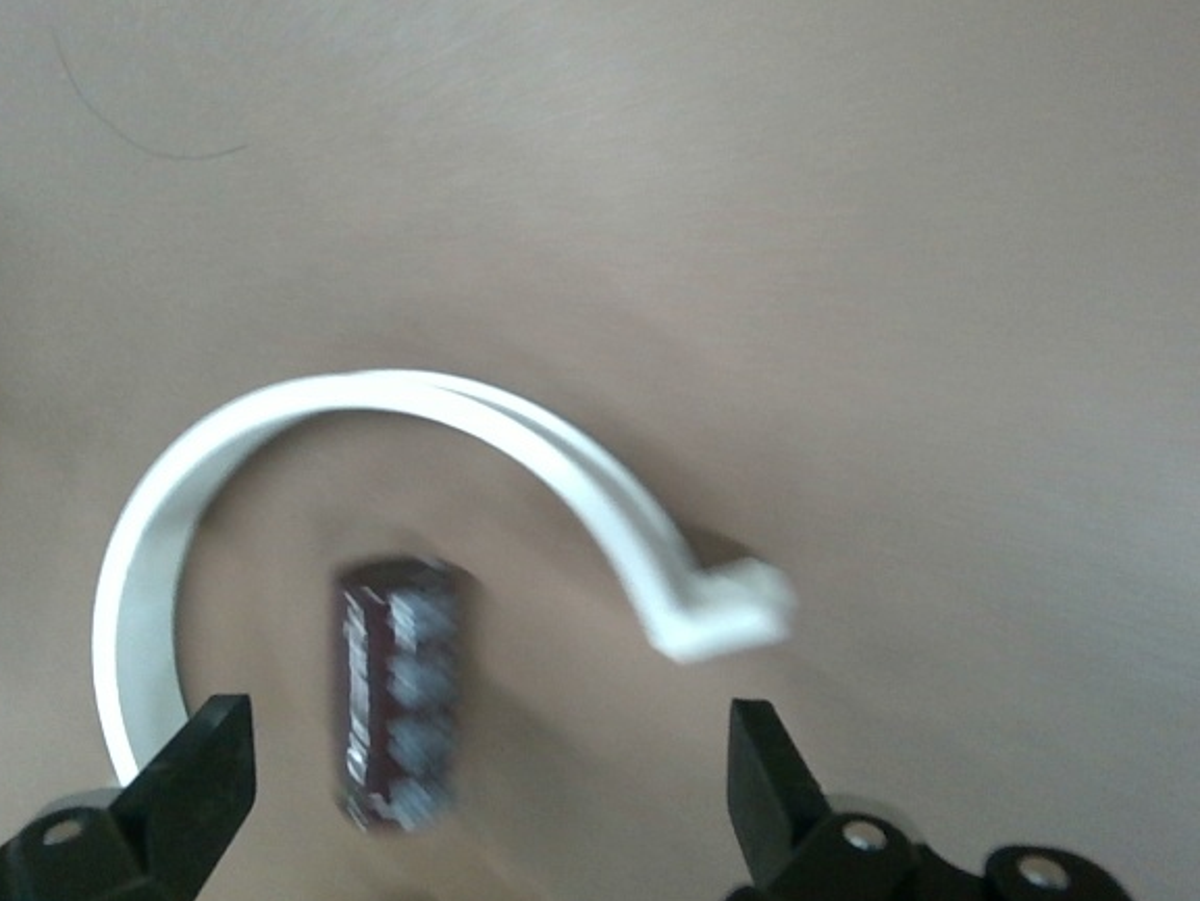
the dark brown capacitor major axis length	6.8cm
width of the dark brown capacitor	3.2cm
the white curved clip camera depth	18.0cm
